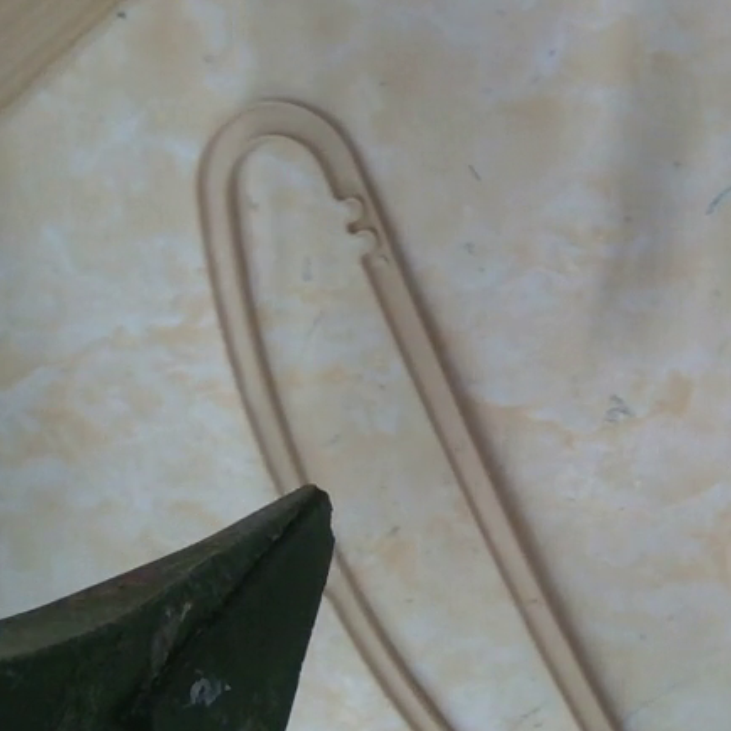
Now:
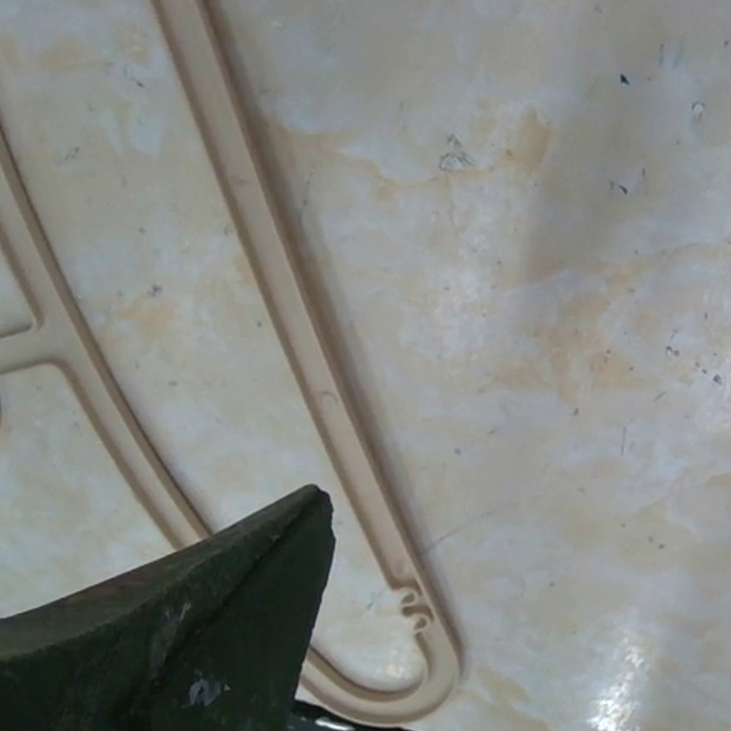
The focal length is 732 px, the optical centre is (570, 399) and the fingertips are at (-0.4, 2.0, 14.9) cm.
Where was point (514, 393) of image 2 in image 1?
[685, 586]
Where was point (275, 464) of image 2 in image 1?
[492, 658]
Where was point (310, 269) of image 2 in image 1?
[514, 504]
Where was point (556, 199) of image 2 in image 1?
[702, 433]
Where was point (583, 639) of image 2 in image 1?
out of view
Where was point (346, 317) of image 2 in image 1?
[543, 539]
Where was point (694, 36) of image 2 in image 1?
out of view
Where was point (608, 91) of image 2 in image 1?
out of view
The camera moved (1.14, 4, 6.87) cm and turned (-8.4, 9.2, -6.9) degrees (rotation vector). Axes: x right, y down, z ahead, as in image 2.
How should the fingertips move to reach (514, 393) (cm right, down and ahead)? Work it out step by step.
Match in image 1: (685, 586)
Lens distortion: small
With the camera's turn undone = (685, 586) rotated by (8.4, -9.2, 6.9) degrees = (549, 479)
Shift in y = 479 − 393 = 86 px
Pixels from centre = 479 − 399 = 80 px
Depth = (focal length × move down − pixels from centre × move ahead) / shift = (732 × 4 − 80 × 6.87) / 86 = (2928 − 549.6) / 86 = 2378.4 / 86 = 27.7 cm
Right of the camera = (x − centre x) × depth / focal length = (514 − 570) × 27.7 / 732 = -2.1 cm
Down from the camera = (y − centre y) × depth / focal length = (393 − 399) × 27.7 / 732 = -0.2 cm
Offset = (right, down, depth) − fingertips = (-2.1, -0.2, 27.7) − (-0.4, 2.0, 14.9) = (-1.7, -2.2, 12.8) cm
Between the fingers? no
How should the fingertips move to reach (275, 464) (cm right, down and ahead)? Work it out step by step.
Match in image 1: (492, 658)
Lens distortion: small
With the camera's turn undone = (492, 658) rotated by (8.4, -9.2, 6.9) degrees = (351, 531)
Shift in x = 351 − 275 = 76 px
Pixels from centre = 351 − 570 = -219 px
Depth = (focal length × move right − pixels from centre × move ahead) / shift = (732 × 1.14 − (-219) × 6.87) / 76 = (834.48 − (-1504.53)) / 76 = 2339.01 / 76 = 30.8 cm
Right of the camera = (x − centre x) × depth / focal length = (275 − 570) × 30.8 / 732 = -12.4 cm
Down from the camera = (y − centre y) × depth / focal length = (464 − 399) × 30.8 / 732 = 2.7 cm
Offset = (right, down, depth) − fingertips = (-12.4, 2.7, 30.8) − (-0.4, 2.0, 14.9) = (-12.0, 0.7, 15.9) cm
Between the fingers? no
